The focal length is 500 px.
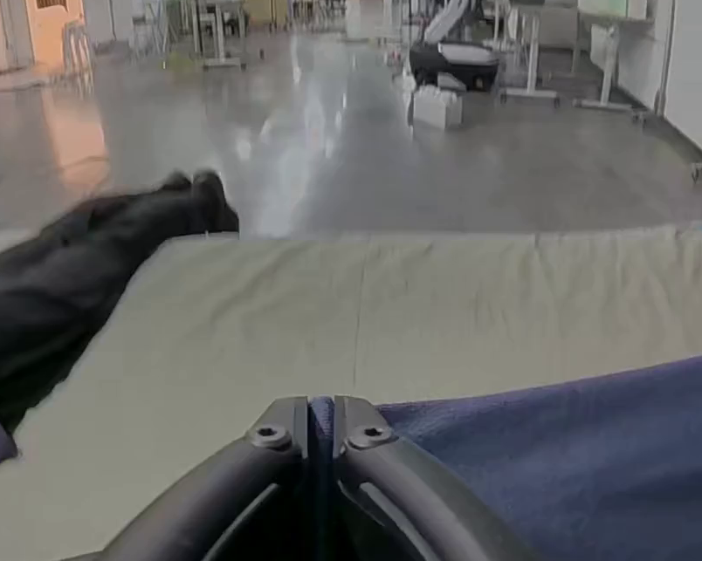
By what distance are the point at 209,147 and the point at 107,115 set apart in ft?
4.58

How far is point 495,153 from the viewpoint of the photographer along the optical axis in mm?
2610

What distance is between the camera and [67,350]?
25.87 inches

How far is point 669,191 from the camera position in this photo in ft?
7.10

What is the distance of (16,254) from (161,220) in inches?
12.43

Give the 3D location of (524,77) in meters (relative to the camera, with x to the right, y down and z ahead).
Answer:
(1.480, -1.646, 3.761)

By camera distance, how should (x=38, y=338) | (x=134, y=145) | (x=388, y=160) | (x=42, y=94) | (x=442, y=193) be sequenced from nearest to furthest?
(x=38, y=338) < (x=442, y=193) < (x=388, y=160) < (x=134, y=145) < (x=42, y=94)

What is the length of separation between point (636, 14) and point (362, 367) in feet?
11.73

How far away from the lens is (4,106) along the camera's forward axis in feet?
13.06

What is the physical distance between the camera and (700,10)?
7.221 ft

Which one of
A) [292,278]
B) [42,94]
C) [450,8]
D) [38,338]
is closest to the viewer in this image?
[38,338]

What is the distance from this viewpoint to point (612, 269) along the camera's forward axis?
2.729ft

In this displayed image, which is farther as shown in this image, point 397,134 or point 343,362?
point 397,134

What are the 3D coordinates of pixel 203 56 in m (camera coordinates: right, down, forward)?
(-1.665, -2.501, 5.039)

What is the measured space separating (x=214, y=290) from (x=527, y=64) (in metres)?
3.66

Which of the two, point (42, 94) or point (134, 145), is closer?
point (134, 145)

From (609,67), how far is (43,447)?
417.3cm

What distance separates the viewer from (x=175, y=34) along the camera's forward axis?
18.770 ft

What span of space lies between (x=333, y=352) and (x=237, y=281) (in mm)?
245

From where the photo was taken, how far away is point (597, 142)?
9.013 ft

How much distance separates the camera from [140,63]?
514.7cm

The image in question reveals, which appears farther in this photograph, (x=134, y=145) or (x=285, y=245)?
(x=134, y=145)

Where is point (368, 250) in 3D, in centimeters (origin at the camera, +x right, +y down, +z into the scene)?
(3.3, -5.4, 91.9)
